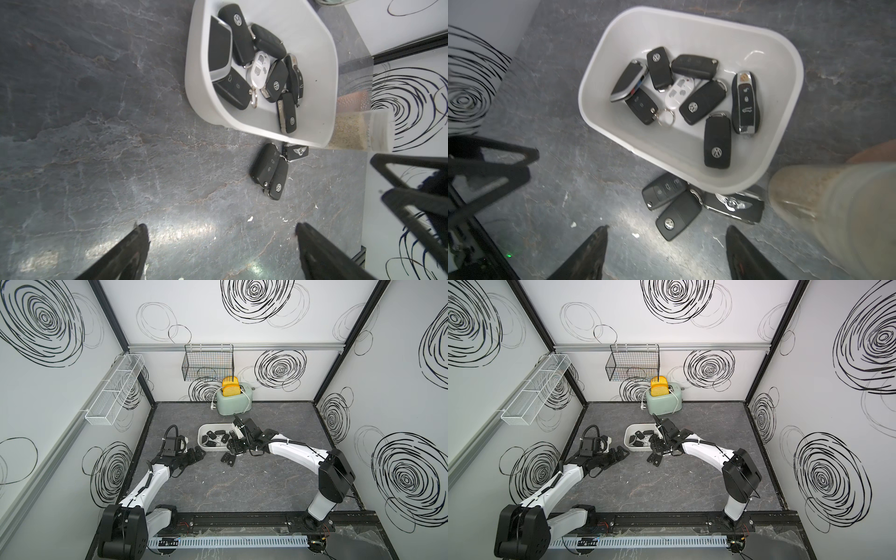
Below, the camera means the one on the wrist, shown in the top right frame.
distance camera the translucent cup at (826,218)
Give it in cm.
8.7

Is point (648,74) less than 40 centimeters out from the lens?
yep

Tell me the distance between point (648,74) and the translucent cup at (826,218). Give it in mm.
256

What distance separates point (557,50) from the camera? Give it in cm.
35.1

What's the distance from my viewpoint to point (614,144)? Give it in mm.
269

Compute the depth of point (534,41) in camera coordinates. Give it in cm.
38.1

